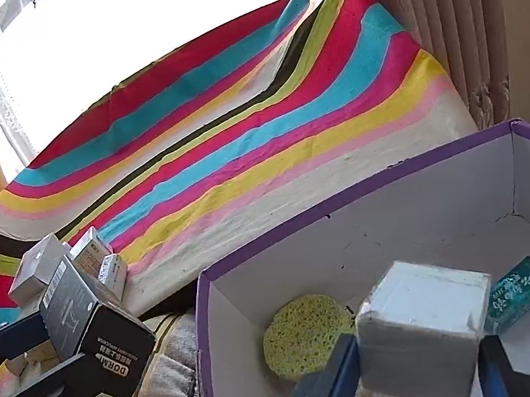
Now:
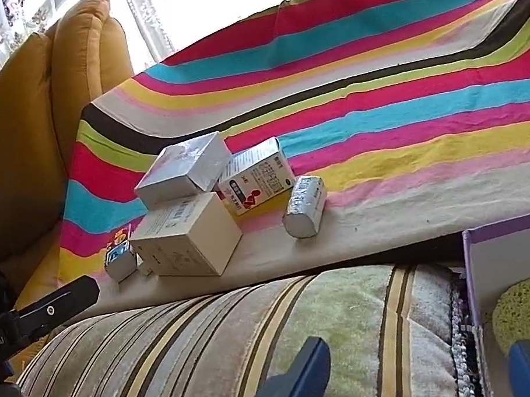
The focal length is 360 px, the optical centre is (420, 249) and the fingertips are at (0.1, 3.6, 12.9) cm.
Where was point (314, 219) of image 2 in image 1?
[115, 291]
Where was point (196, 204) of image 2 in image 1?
[43, 298]
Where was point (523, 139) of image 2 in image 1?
[271, 170]
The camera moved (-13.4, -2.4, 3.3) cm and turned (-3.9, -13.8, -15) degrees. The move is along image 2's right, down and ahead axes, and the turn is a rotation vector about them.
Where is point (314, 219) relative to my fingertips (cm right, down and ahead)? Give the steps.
Same point in image 1: (115, 291)
Lens distortion: too large to triangulate
Estimated depth ≈ 26.7 cm
Right of the camera ≈ -8.1 cm
Down from the camera ≈ -2.2 cm
Offset = (right, down, depth) - fingertips = (-8.1, -2.2, 26.7) - (0.1, 3.6, 12.9) = (-8.2, -5.8, 13.8) cm
Between the fingers? no
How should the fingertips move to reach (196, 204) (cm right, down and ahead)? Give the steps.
Same point in image 1: (43, 298)
Lens distortion: too large to triangulate
Estimated depth ≈ 25.4 cm
Right of the camera ≈ -18.6 cm
Down from the camera ≈ -3.7 cm
Offset = (right, down, depth) - fingertips = (-18.6, -3.7, 25.4) - (0.1, 3.6, 12.9) = (-18.7, -7.3, 12.5) cm
Between the fingers? no
